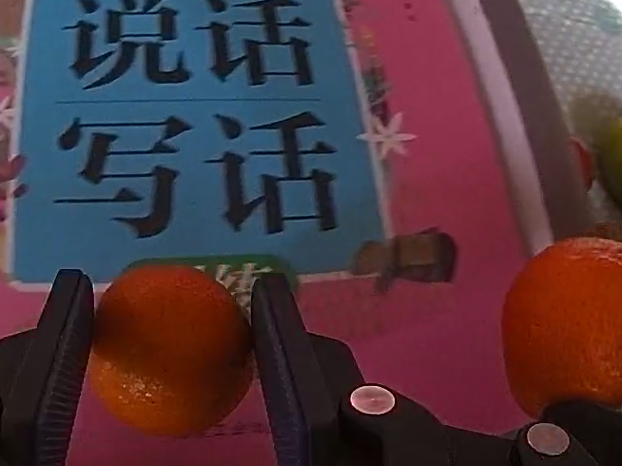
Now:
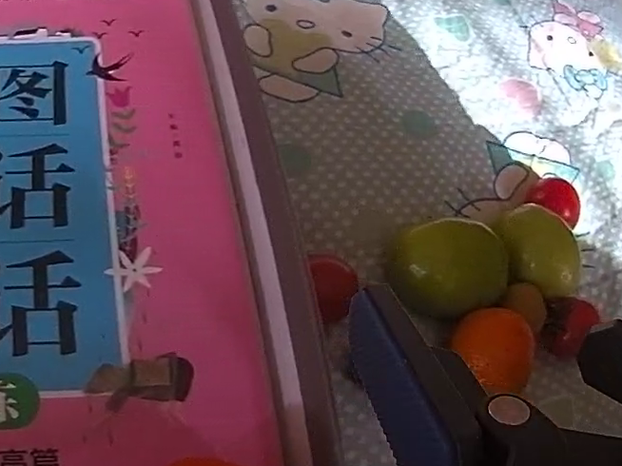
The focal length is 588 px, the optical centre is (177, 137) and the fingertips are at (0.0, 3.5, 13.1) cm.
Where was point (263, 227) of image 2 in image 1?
[509, 98]
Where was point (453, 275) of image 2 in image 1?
out of view
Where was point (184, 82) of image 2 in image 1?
out of view
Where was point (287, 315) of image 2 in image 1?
[543, 191]
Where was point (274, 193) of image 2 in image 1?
[524, 61]
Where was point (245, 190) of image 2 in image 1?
[482, 60]
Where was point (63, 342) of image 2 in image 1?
[322, 217]
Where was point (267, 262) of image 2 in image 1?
[516, 136]
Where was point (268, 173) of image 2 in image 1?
[515, 40]
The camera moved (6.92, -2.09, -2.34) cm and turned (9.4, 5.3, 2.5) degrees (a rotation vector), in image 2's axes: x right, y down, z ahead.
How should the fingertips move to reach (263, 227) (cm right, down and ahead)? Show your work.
Match in image 1: (509, 98)
Lens distortion: too large to triangulate
Depth ≈ 21.9 cm
Right of the camera = (x - centre x) * depth / focal length = (263 - 177) * 21.9 / 588 = 3.2 cm
Down from the camera = (y - centre y) * depth / focal length = (227 - 137) * 21.9 / 588 = 3.4 cm
Offset = (right, down, depth) - fingertips = (3.2, 3.4, 21.9) - (0.0, 3.5, 13.1) = (3.2, -0.1, 8.8) cm
Would the fingertips close on that exact spot? no
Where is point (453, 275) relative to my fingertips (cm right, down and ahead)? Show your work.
Match in image 1: out of view, so can't triangulate
Depth ≈ 20.9 cm
Right of the camera ≈ 10.8 cm
Down from the camera ≈ 5.4 cm
Offset = (right, down, depth) - fingertips = (10.8, 5.4, 20.9) - (0.0, 3.5, 13.1) = (10.8, 1.9, 7.8) cm
Would the fingertips close on that exact spot? no
